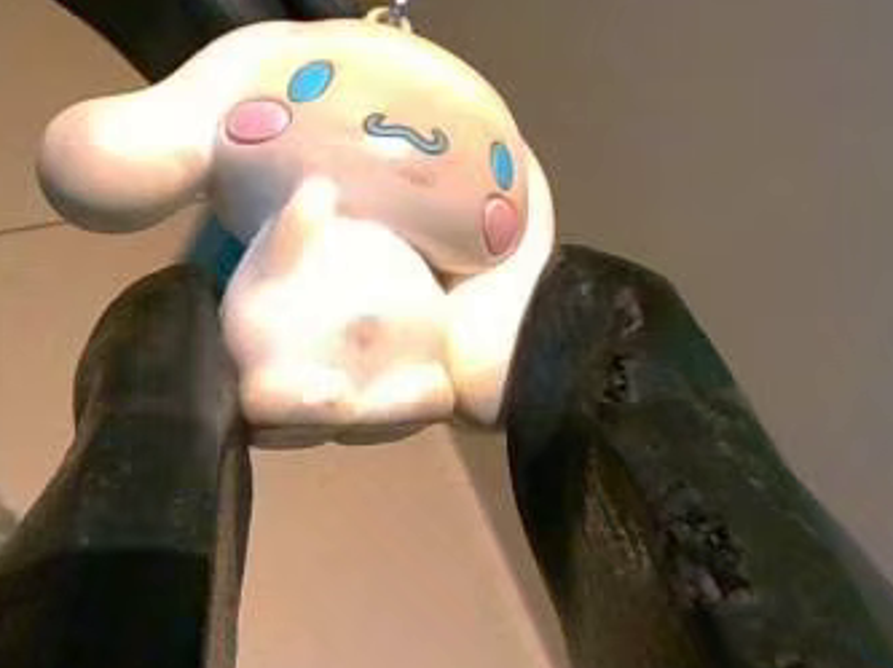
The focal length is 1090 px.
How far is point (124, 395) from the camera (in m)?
0.075
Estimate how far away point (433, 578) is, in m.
0.908
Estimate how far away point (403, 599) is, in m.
0.894
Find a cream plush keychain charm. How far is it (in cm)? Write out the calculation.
Location: (376, 178)
Opposite edges: (196, 57), (501, 410)
Span in pixels = sqrt((501 - 196)**2 + (410 - 57)**2) = 467 px
Actual span ~ 4.2 cm
Depth = focal length * actual span / span in pixels = 1090 * 4.2 / 467 = 9.8 cm
